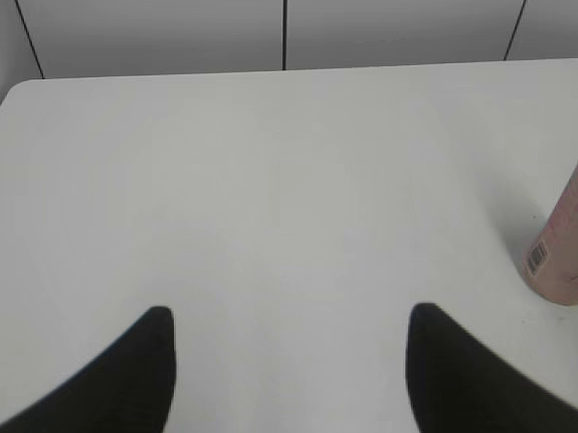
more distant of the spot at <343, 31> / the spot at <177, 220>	spot at <343, 31>
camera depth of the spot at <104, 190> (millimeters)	455
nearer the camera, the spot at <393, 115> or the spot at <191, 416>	spot at <191, 416>
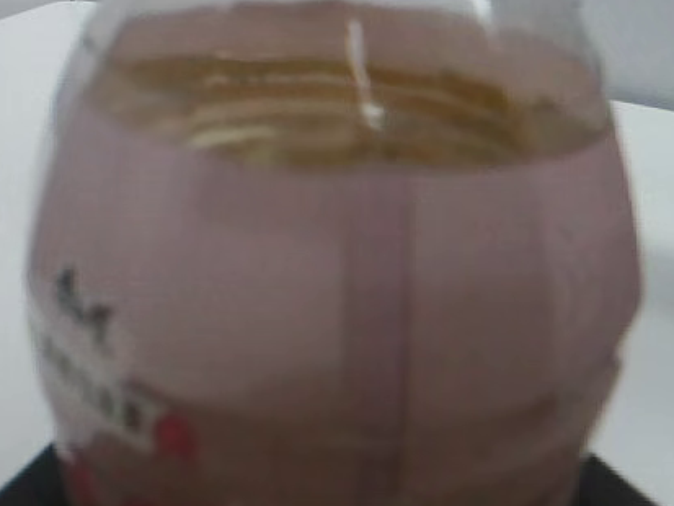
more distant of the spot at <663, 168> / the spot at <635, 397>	spot at <663, 168>
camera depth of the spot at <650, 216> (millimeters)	366
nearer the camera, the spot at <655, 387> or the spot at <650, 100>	spot at <655, 387>
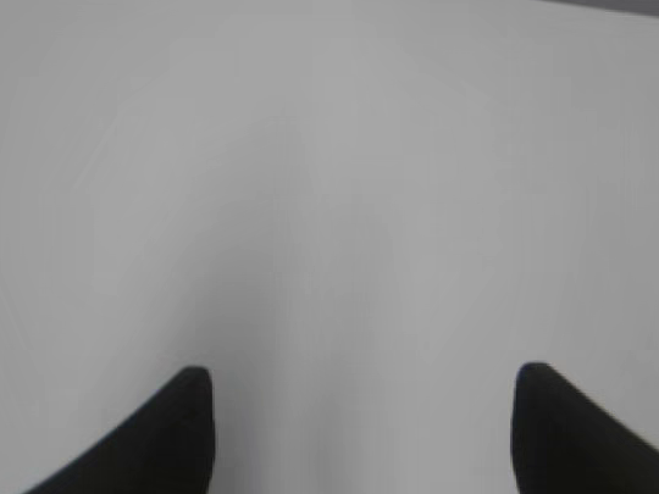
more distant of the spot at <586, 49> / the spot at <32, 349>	spot at <586, 49>
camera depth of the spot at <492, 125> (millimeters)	406
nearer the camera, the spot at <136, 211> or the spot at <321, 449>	spot at <321, 449>
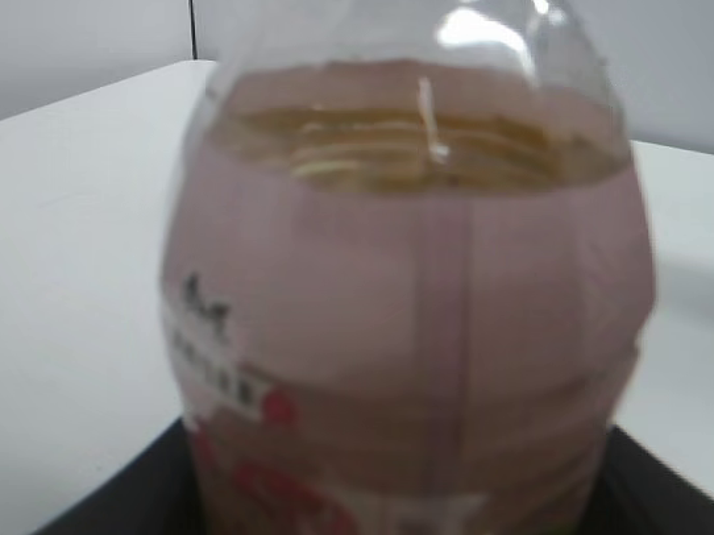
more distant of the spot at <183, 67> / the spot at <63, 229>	spot at <183, 67>
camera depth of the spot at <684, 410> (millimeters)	240
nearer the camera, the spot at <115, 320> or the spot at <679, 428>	spot at <679, 428>
